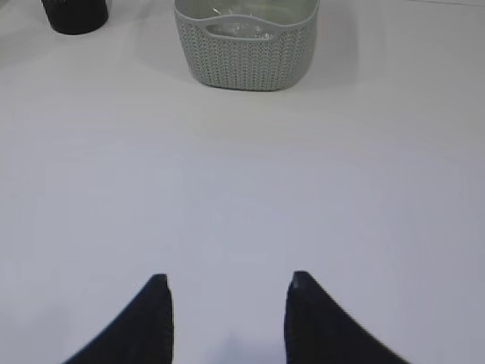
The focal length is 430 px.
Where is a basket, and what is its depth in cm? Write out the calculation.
Pixel: (271, 61)
Endpoints: (182, 45), (314, 45)
Span in pixels = 314 − 182 = 132 px
Real span ≈ 14.5 cm
Distance from the camera = focal length × real span / span in pixels = 430 × 14.5 / 132 = 47.2 cm
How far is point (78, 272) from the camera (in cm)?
36.1
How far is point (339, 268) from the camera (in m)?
0.361
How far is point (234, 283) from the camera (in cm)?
35.4
